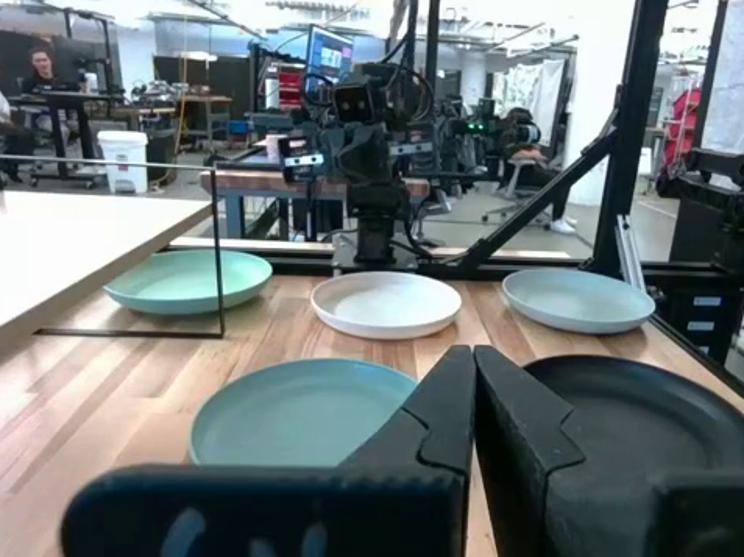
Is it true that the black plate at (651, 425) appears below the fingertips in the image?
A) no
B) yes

B

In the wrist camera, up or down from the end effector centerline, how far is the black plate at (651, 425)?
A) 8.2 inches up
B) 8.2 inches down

B

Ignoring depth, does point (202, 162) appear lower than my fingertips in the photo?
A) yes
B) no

B

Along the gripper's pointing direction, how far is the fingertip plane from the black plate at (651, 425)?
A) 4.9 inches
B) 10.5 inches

B

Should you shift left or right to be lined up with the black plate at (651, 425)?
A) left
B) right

B

